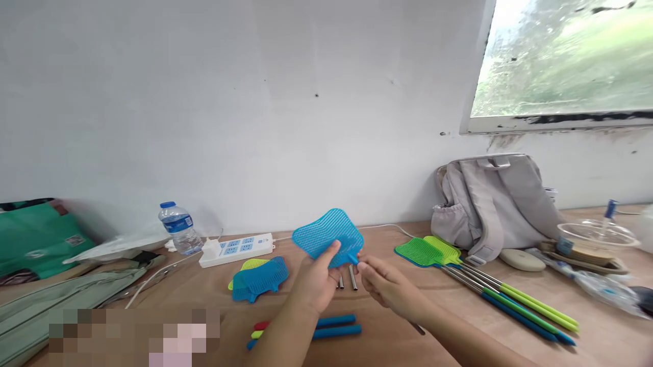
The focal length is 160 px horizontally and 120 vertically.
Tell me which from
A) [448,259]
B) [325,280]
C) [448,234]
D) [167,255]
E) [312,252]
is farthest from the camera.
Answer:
[167,255]

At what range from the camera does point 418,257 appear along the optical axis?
453 millimetres

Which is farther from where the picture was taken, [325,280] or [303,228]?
[303,228]

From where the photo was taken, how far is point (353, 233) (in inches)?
10.95

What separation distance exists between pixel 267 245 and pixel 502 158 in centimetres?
80.9

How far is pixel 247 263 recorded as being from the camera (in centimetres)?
46.9

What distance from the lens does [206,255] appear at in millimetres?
467

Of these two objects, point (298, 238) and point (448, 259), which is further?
point (448, 259)

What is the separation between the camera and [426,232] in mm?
568

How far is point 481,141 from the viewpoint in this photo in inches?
22.50

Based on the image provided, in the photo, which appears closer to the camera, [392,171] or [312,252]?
[312,252]

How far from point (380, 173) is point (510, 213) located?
409mm

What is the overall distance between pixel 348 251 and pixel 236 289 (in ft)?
1.105

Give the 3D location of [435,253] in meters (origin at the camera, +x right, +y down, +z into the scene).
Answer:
(0.291, 0.253, 0.453)

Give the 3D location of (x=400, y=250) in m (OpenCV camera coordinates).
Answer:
(0.210, 0.259, 0.491)

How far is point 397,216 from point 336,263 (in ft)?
1.518

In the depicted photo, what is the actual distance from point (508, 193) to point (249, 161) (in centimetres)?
83.0

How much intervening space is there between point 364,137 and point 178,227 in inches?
27.47

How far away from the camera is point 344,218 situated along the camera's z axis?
28.7 centimetres

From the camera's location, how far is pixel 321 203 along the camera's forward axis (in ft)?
2.001

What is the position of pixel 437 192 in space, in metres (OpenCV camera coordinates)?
(0.418, 0.040, 0.640)

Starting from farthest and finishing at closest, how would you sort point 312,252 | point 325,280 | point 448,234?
point 448,234 → point 312,252 → point 325,280

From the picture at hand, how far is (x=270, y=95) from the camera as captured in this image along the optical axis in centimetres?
45.7
